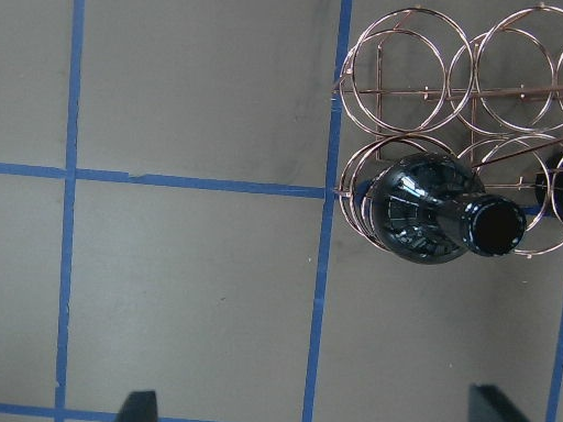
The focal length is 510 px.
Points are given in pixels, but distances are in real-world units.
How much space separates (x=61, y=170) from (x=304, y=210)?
232mm

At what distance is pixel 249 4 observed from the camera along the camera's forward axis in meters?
0.460

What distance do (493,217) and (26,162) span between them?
0.419 m

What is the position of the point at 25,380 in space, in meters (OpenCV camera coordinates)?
(-0.252, 0.168, 0.498)

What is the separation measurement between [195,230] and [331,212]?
0.130m

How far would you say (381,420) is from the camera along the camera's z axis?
1.650 ft

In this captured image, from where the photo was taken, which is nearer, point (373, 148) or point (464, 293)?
point (373, 148)

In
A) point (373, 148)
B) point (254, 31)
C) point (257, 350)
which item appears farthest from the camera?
point (257, 350)

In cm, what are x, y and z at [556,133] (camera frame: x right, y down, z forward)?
(25.6, -7.2, 47.4)

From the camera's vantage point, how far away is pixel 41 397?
500 millimetres

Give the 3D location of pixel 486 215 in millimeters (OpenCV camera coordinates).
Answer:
(90, 2, 225)

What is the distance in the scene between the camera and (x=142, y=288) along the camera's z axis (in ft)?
1.602

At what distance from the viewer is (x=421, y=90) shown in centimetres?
46.9

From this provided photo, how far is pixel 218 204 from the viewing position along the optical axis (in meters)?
0.480

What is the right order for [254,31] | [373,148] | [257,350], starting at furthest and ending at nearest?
[257,350]
[254,31]
[373,148]

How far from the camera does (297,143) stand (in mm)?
474

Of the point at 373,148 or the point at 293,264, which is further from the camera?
the point at 293,264

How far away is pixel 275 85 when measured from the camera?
46.8 cm

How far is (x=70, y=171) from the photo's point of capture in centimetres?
47.6

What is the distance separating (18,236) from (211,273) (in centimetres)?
18.8

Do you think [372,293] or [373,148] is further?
[372,293]

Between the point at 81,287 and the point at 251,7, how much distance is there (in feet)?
1.012

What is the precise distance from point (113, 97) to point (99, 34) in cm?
5.8
